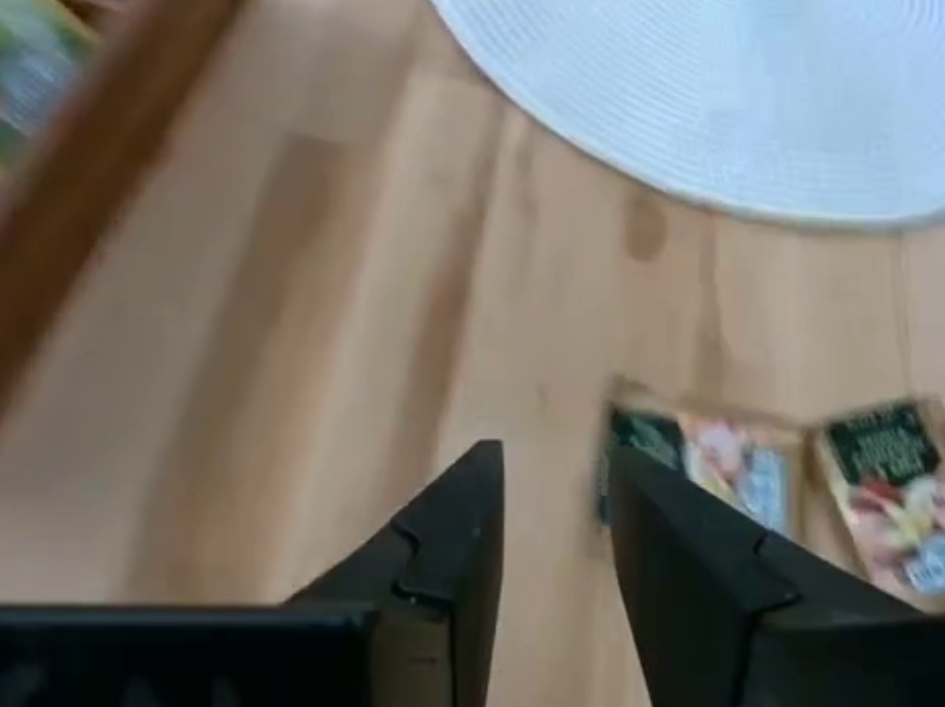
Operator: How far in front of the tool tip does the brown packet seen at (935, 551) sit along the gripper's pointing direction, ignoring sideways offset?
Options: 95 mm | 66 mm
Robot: 95 mm
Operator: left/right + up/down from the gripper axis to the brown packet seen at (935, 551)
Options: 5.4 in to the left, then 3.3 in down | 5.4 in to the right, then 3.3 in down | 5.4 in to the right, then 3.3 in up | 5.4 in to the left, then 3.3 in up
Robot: 5.4 in to the right, then 3.3 in down
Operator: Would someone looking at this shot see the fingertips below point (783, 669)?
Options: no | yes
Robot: no
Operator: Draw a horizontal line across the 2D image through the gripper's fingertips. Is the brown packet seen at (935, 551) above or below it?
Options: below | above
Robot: below
